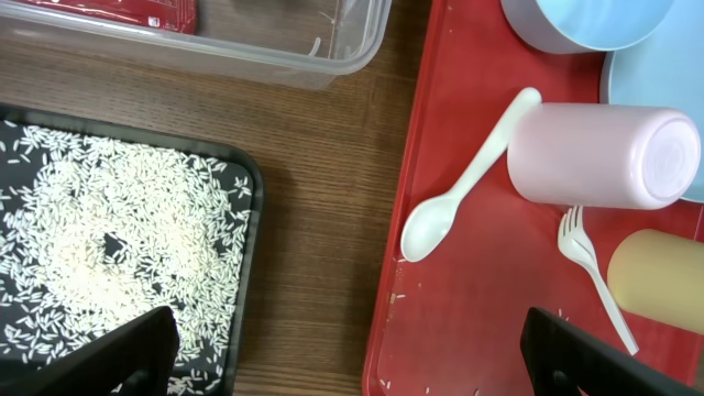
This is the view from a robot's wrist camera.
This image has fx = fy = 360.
For a straight-on approach to the red tray located at column 443, row 351, shift the end effector 7.3 cm to the right and 16.0 cm down.
The left/right displacement of the black tray located at column 23, row 116 relative to the tool tip is 19.7 cm to the left.
Aligning the TCP with the spoon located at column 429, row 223 requires a shift to the right.
Measured along the approach axis, the fingertips are short of the red tray located at column 443, row 351 by 12.9 cm.
The vertical component of the black tray located at column 23, row 116's offset from the gripper axis, in the wrist image, is 2.4 cm up.
